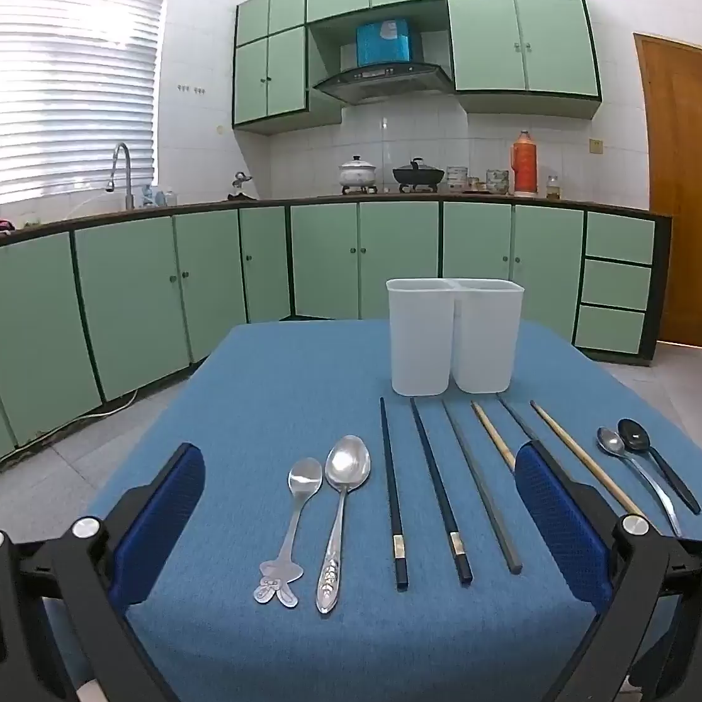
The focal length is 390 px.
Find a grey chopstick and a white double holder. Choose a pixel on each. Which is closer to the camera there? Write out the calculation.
Grey chopstick: pixel (493, 512), depth ≈ 24.5 cm
White double holder: pixel (448, 324), depth ≈ 40.1 cm
Compare the depths: 24.5 < 40.1
Closer to the camera: grey chopstick
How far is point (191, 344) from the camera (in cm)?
166.1
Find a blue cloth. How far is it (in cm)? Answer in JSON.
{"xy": [441, 651], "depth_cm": 14.9}
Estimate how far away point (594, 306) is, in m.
1.633
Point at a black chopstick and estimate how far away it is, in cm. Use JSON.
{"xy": [389, 461], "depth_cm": 31.0}
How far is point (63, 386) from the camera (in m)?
1.103
